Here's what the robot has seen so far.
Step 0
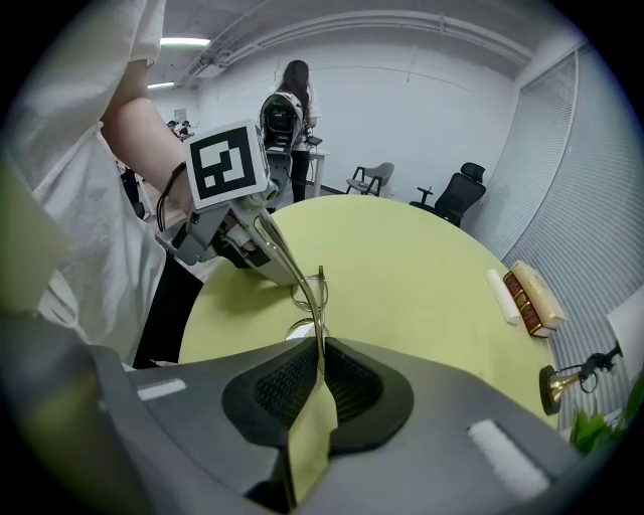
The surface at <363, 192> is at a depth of 173 centimetres.
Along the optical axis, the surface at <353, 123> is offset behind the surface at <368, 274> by 160 centimetres.
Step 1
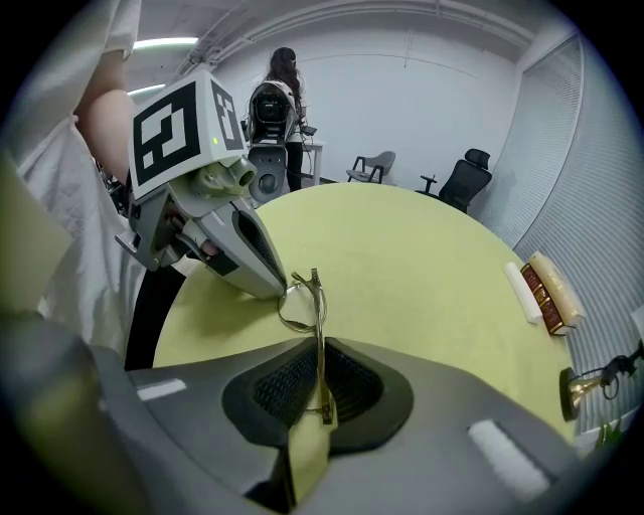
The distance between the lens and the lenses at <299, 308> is 16 centimetres.
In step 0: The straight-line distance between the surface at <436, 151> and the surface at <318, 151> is 156 centimetres.
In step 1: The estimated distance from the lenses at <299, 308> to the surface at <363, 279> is 9 centimetres.
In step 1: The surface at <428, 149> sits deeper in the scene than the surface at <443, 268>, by 125 centimetres.
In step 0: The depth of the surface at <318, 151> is 144 centimetres.
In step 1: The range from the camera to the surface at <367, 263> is 22 centimetres.
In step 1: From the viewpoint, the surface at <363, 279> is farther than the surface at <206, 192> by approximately 11 centimetres.
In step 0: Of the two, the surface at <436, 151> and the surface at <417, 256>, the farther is the surface at <436, 151>.
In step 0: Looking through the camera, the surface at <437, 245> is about 39 centimetres away.
